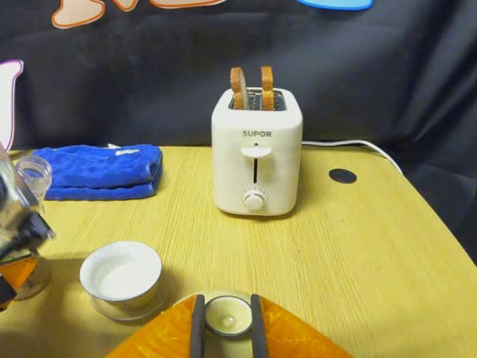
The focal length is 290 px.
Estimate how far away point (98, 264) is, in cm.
29.2
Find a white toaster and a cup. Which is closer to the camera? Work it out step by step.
White toaster: pixel (253, 133), depth: about 37.9 cm
Cup: pixel (123, 287), depth: about 27.1 cm
Depths: 27.1 < 37.9
Closer to the camera: cup
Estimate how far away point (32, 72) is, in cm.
59.5
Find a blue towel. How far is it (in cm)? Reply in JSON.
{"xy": [99, 173], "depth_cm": 52.6}
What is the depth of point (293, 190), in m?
0.435
